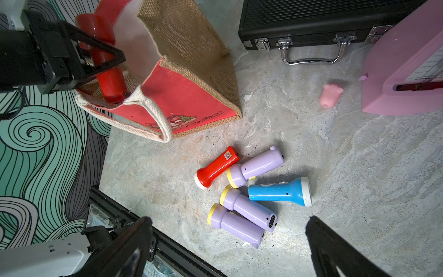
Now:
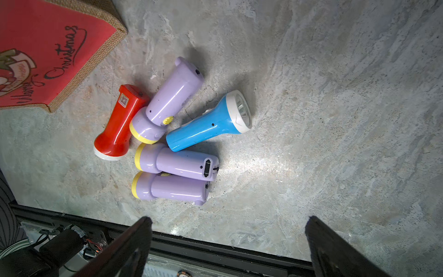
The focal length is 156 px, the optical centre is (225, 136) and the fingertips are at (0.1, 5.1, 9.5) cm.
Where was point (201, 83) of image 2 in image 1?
[282, 163]
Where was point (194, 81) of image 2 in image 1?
[280, 161]
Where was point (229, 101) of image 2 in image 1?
[303, 183]
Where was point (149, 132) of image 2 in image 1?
[239, 181]
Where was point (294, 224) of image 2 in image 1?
out of view
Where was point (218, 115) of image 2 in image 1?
[292, 189]
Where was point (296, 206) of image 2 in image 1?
out of view
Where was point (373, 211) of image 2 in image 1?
out of view
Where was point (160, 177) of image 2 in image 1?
[229, 213]
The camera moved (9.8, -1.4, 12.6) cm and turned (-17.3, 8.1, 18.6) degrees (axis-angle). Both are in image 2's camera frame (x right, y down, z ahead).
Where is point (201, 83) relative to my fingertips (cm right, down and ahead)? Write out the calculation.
In image 1: (282, 163)
Lens distortion: small
Corrected for the turn = (282, 163) rotated by (17.3, -8.1, -18.6) degrees = (257, 101)
Parallax in x = 257 - 201 = 56 px
Pixels from centre = 257 - 225 = 32 px
Depth = (focal length * move right - pixels from centre * move ahead) / parallax = (156 * 9.8 - 32 * 12.6) / 56 = (1528.8 - 403.2) / 56 = 1125.6 / 56 = 20.1 cm
Right of the camera ≈ -3.1 cm
Down from the camera ≈ -6.4 cm
From the fingertips = (right, down, depth) - fingertips = (-3.1, -6.4, 20.1) - (0.1, 5.1, 9.5) = (-3.2, -11.5, 10.6) cm
Between the fingers? no
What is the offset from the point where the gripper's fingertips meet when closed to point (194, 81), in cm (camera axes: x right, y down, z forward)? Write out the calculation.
In image 1: (280, 161)
Lens distortion: small
Corrected for the turn = (280, 161) rotated by (17.3, -8.1, -18.6) degrees = (254, 99)
Parallax in x = 254 - 194 = 60 px
Pixels from centre = 254 - 225 = 29 px
Depth = (focal length * move right - pixels from centre * move ahead) / parallax = (156 * 9.8 - 29 * 12.6) / 60 = (1528.8 - 365.4) / 60 = 1163.4 / 60 = 19.4 cm
Right of the camera ≈ -3.8 cm
Down from the camera ≈ -6.4 cm
From the fingertips = (right, down, depth) - fingertips = (-3.8, -6.4, 19.4) - (0.1, 5.1, 9.5) = (-3.9, -11.5, 9.9) cm
Between the fingers? no
